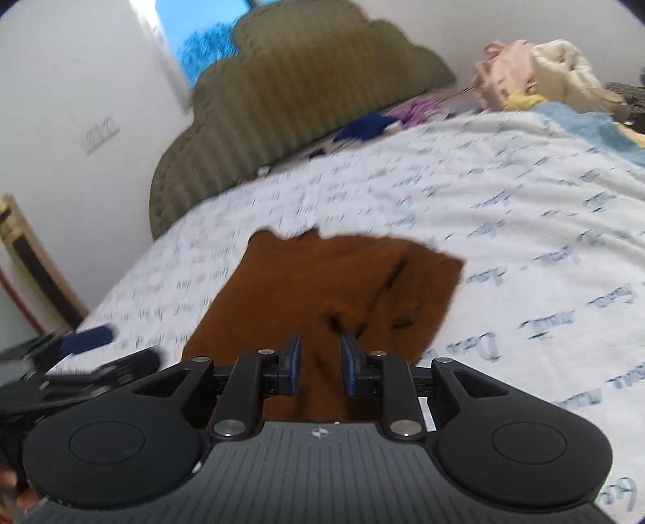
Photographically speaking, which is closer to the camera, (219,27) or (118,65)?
(118,65)

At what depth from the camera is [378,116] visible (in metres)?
1.011

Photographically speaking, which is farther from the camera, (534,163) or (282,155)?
(282,155)

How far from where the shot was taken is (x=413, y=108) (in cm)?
95.2

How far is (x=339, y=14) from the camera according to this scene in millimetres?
1164

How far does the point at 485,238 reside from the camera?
10.09 inches

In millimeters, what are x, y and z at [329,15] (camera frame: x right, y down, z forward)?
(58, -1317, 1140)

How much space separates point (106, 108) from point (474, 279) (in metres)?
1.353

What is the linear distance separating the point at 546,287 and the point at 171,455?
24.5 cm

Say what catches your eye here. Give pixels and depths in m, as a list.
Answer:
- bed (504, 226): 0.252 m

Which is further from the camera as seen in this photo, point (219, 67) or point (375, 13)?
point (375, 13)

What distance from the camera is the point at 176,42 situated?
36.87 inches

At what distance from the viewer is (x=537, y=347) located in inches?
5.98

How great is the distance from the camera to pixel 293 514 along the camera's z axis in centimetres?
3.5

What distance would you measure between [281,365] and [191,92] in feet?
4.368

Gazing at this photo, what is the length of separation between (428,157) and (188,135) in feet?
3.198

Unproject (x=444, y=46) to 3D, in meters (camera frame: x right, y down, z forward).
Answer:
(0.896, -1.574, 1.552)

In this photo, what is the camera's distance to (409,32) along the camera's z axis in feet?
4.670
